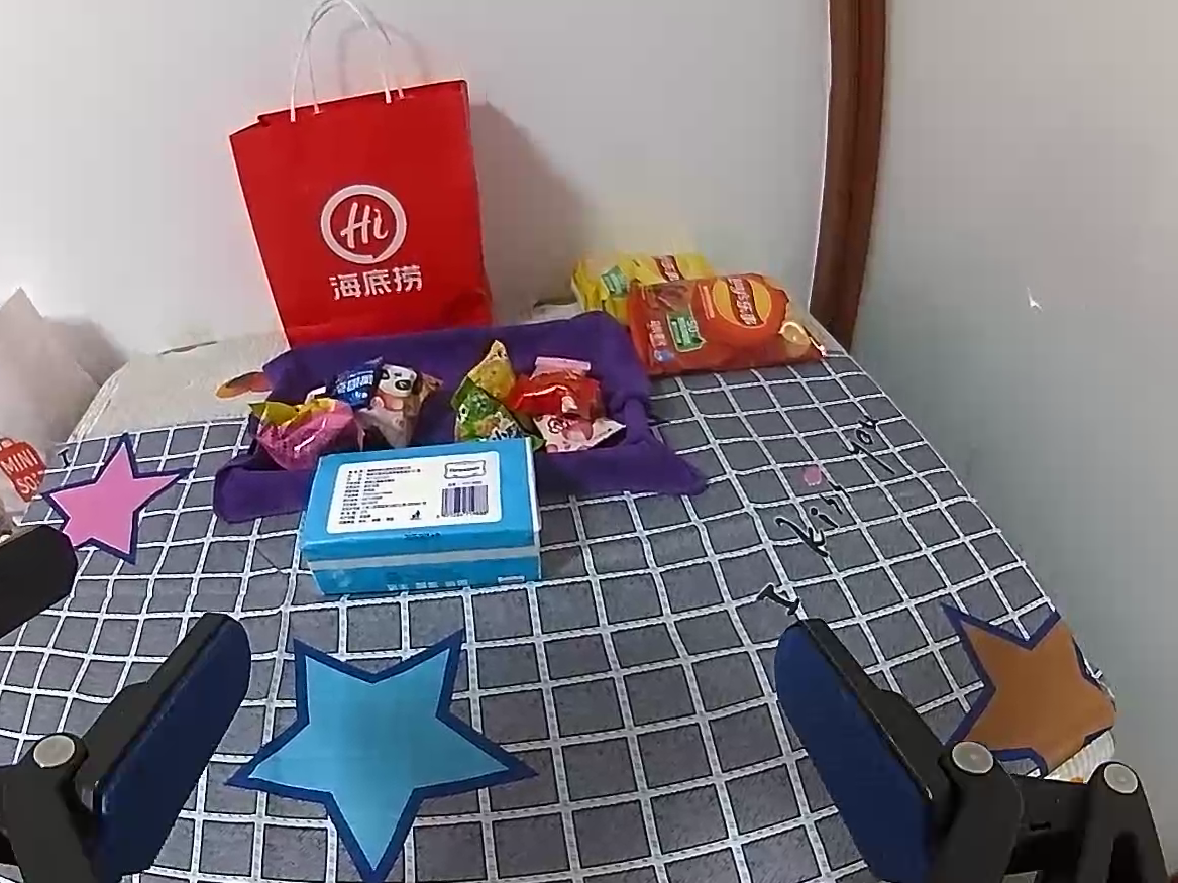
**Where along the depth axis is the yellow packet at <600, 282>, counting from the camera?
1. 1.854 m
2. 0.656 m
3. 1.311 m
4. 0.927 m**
2

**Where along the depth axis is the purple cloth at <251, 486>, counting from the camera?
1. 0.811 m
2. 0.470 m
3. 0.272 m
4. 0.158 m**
2

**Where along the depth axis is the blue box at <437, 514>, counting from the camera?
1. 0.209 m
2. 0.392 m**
2

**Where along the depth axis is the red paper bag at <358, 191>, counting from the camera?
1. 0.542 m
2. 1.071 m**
1

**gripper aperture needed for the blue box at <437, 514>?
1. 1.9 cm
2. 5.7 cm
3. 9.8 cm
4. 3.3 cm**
3

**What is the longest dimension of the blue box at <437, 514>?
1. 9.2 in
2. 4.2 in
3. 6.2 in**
3

